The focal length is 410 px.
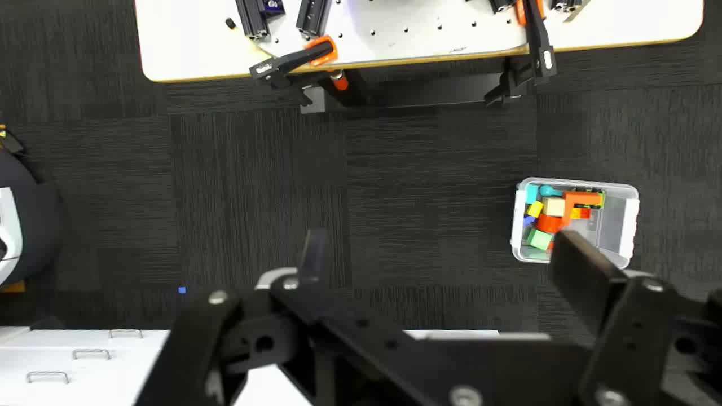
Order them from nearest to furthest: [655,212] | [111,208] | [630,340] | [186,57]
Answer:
[630,340]
[186,57]
[655,212]
[111,208]

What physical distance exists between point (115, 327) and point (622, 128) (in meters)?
1.866

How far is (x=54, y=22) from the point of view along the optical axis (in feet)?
4.690

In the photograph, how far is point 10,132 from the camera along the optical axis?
4.864 ft

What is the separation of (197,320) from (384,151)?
1.292 metres

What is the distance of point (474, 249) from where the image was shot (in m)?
1.380

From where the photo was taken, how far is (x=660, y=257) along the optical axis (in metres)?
1.333

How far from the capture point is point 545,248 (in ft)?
4.376

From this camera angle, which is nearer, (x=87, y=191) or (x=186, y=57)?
(x=186, y=57)

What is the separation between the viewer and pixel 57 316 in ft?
5.053

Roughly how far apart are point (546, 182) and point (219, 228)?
1097 mm

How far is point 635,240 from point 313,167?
1.073 meters

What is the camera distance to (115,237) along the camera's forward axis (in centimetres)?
149.1

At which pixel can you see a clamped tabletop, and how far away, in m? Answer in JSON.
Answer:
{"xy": [197, 51], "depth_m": 0.666}

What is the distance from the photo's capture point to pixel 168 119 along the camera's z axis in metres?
1.428

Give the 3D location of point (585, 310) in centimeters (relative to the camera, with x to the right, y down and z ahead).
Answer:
(7.3, 3.5, 13.6)

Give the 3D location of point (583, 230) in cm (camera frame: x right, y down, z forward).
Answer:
(71.4, 8.5, 134.5)
